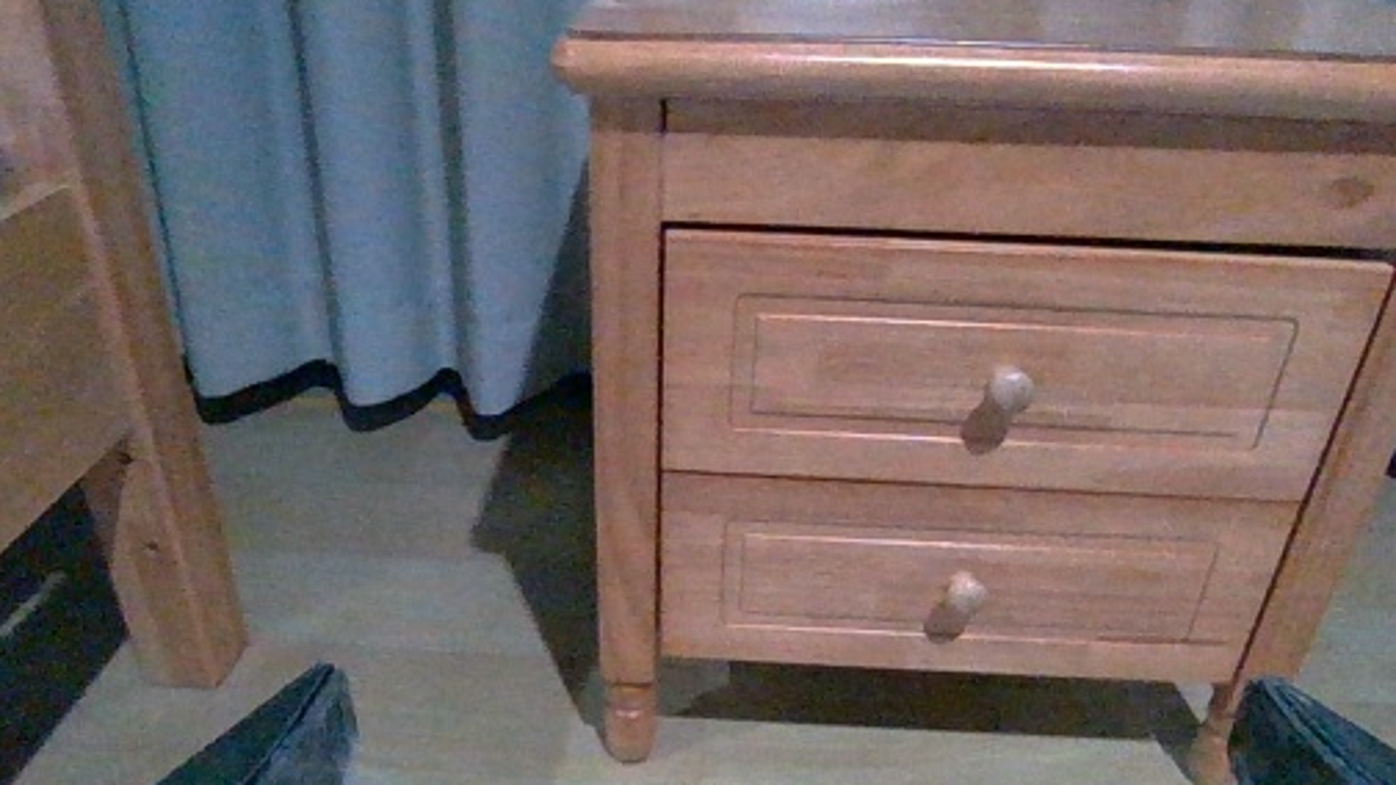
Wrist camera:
Q: After flipping this image so left swaps with right, is the drawer at (1192, 371) on the left or right?
A: Left.
Q: Would a person facing the camera need to reach to their left to get the drawer at (1192, 371)?
A: Yes.
